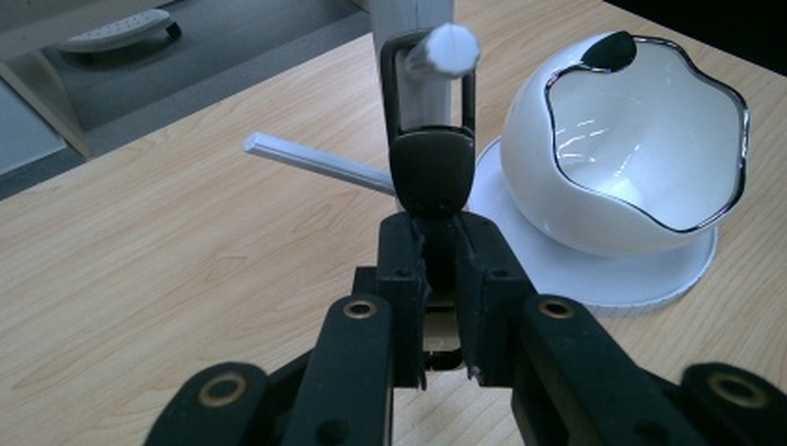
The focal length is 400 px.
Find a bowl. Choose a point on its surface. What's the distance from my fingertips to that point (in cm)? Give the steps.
Where the fingertips would meet: at (428, 250), depth ≈ 11.4 cm
Bowl: at (624, 140), depth ≈ 28.0 cm
Forward = object depth - fingertip depth = 28.0 - 11.4 = 16.6 cm
Right of the fingertips ≈ 15.2 cm
Down from the fingertips ≈ -6.5 cm
Distance = √(forward² + right² + down²) = √(16.6² + 15.2² + (-6.5)²) = 23.4 cm
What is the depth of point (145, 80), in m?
1.477
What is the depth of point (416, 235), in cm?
10.4
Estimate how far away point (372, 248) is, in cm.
29.2
